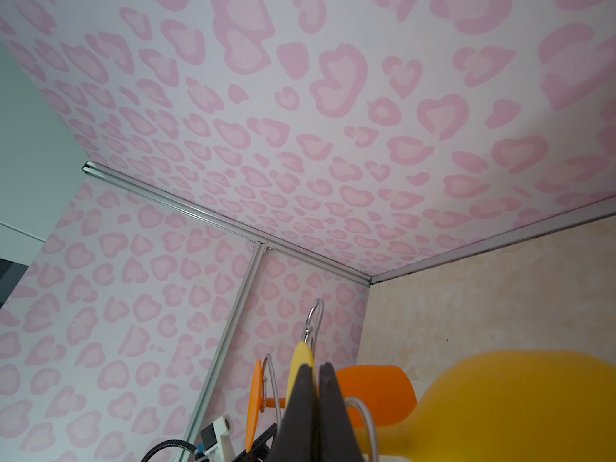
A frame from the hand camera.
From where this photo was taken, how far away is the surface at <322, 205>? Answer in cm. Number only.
60.6
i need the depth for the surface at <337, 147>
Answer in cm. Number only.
42.8
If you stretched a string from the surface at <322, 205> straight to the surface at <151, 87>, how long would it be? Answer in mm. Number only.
385
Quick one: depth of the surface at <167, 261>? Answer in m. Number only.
0.794
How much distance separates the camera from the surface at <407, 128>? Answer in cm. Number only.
35.1
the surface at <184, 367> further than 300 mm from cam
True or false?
true
